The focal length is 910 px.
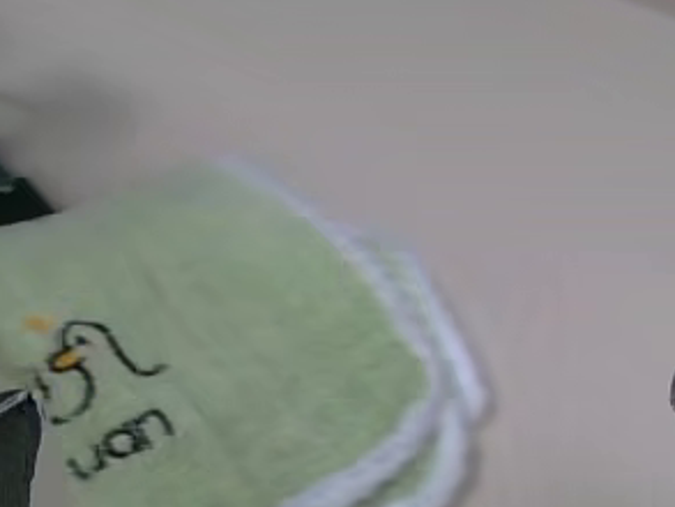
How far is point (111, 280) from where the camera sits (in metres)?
0.305

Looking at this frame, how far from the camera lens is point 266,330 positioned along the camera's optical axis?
29.2cm

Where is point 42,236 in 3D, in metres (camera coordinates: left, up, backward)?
(0.105, 0.006, -0.321)

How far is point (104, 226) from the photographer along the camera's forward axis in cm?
32.6

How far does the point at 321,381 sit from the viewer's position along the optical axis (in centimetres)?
28.2

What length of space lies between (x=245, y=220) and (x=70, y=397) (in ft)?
0.314

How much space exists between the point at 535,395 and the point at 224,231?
0.120 m

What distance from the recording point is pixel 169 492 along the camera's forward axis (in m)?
0.248

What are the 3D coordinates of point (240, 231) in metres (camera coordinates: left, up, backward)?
(0.034, 0.007, -0.325)

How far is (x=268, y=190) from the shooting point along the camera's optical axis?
1.174 ft

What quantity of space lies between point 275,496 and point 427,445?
1.89 inches

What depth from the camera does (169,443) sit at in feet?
0.848

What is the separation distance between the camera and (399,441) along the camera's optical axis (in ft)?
0.870

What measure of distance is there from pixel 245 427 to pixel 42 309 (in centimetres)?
8.2

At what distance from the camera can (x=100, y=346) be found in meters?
0.282

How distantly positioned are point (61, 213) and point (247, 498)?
0.145 metres

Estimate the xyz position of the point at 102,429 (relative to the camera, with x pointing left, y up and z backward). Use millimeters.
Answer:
(69, -52, -262)
